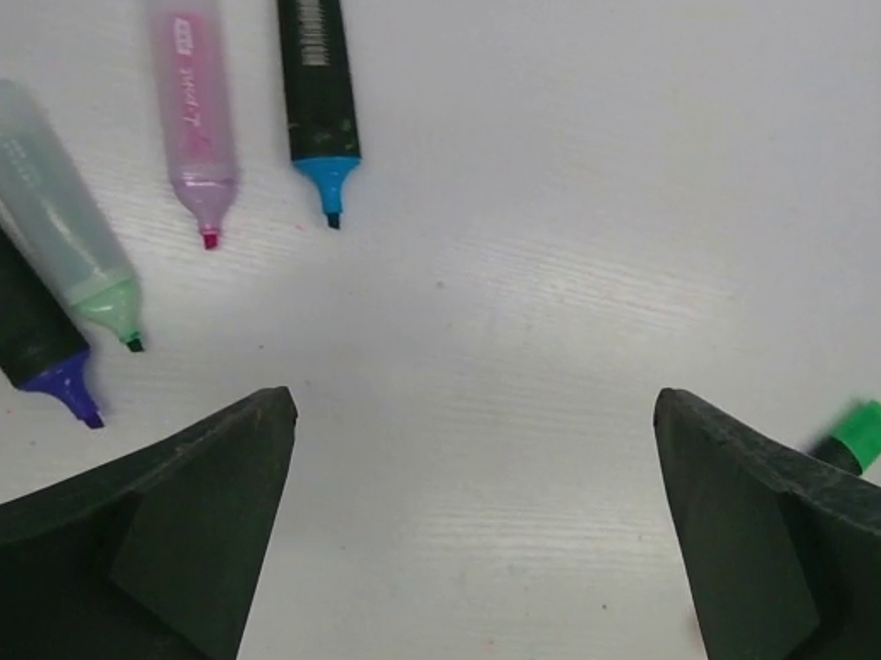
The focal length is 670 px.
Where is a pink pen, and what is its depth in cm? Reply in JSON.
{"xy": [189, 89], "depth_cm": 24.1}
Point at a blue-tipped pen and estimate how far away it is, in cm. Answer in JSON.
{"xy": [320, 80], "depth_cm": 25.4}
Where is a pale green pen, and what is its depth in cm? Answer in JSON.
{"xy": [53, 208], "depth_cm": 23.4}
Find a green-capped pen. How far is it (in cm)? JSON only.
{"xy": [852, 436], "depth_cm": 34.4}
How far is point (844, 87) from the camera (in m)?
0.343
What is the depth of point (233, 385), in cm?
26.4
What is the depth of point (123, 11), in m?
0.243
